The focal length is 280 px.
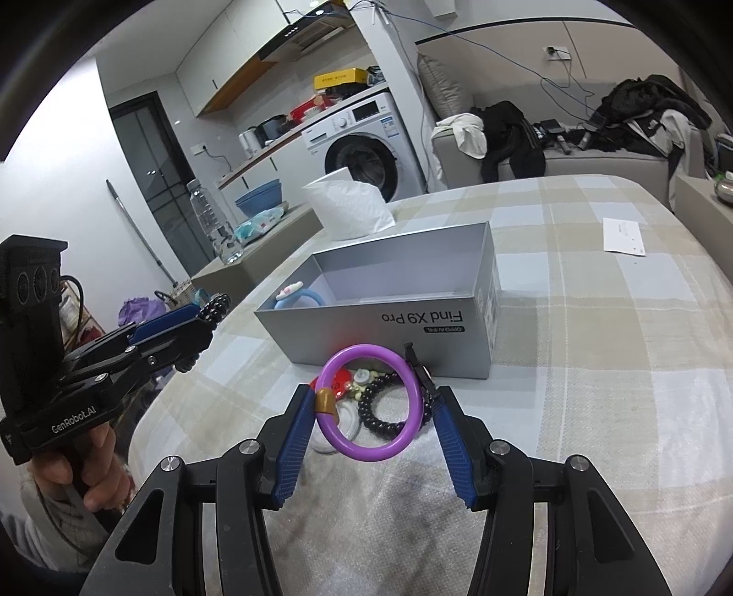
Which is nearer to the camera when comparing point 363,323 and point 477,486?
point 477,486

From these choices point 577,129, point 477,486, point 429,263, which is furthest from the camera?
point 577,129

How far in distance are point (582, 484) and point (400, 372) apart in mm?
88

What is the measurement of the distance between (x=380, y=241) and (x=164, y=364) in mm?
192

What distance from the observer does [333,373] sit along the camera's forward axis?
0.127m

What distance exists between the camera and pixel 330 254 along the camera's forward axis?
27.2 cm

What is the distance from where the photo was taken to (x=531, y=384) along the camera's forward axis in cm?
14.6

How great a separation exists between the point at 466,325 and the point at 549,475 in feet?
0.296

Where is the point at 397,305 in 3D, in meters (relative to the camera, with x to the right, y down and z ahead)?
(0.012, -0.007, 0.152)

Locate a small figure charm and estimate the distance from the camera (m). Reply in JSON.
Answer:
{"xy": [289, 290], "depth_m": 0.238}

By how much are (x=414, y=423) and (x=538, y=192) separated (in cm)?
42.5

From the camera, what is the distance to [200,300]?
1.543 feet

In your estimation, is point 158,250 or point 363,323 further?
point 158,250

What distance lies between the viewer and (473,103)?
3.789ft

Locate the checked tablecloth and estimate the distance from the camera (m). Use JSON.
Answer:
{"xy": [595, 366], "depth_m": 0.132}

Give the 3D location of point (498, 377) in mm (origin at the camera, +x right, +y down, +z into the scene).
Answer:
(76, 36, 161)

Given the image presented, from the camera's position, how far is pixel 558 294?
0.625ft

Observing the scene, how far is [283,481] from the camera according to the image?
0.067m

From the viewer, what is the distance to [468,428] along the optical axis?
0.280 feet

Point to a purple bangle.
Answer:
(371,403)
